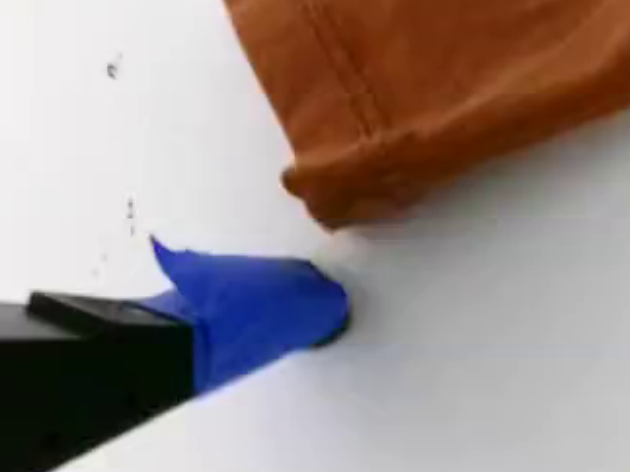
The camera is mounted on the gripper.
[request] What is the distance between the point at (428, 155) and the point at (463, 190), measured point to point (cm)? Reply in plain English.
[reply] The estimated distance from the point at (463, 190) to the point at (428, 155) is 0.9 cm.
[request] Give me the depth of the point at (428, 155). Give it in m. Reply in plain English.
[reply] The point at (428, 155) is at a depth of 0.151 m.
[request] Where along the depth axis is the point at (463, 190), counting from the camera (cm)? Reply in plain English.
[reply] The point at (463, 190) sits 15.2 cm from the camera.
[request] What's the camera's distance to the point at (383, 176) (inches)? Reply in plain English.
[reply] The distance between the lens and the point at (383, 176) is 6.1 in.
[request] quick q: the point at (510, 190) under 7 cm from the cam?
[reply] No.
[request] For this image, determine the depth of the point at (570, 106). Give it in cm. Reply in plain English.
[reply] The point at (570, 106) lies at roughly 13.8 cm from the camera.
